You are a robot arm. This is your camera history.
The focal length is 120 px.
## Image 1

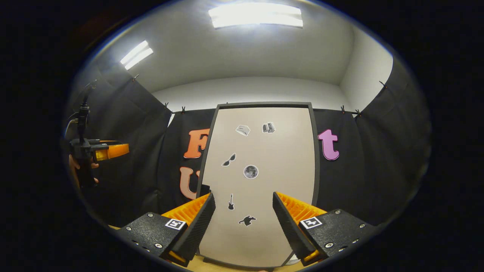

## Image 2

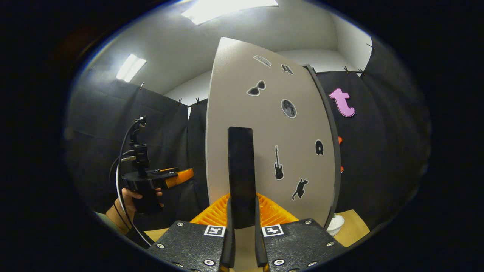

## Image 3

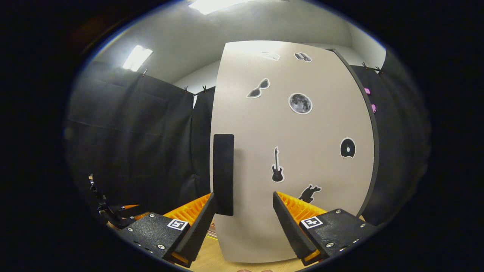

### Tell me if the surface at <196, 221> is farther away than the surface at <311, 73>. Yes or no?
no

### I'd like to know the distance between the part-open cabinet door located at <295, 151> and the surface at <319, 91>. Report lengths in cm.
12.6

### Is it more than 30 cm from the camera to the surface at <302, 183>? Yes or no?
no

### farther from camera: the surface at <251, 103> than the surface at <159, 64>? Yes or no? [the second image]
no

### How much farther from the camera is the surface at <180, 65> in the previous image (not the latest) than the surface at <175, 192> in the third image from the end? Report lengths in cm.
82.2

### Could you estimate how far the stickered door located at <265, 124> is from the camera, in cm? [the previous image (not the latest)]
16.0

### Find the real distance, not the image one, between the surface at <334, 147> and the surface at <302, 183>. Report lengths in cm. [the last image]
7.9

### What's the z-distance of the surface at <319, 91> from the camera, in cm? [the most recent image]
16.2

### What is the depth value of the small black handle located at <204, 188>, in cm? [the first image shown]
37.3

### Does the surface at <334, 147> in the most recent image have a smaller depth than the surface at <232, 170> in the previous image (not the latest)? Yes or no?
no

